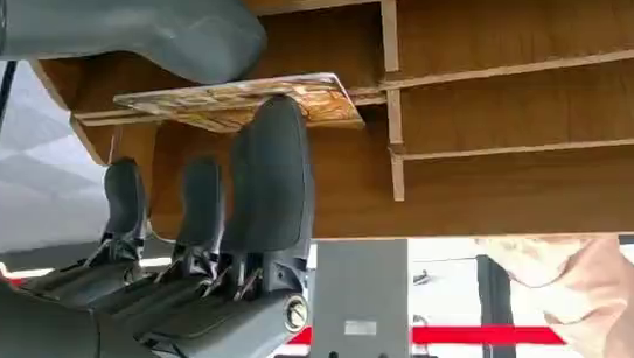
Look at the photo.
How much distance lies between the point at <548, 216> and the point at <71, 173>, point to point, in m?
Around 2.643 m.
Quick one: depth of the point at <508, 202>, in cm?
Around 17.6 cm.
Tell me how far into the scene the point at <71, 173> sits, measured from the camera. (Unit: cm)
Around 245.7 cm.
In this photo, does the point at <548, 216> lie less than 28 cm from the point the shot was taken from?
Yes.
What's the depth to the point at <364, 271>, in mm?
Around 1103 mm.
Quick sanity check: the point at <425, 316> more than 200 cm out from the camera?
Yes.
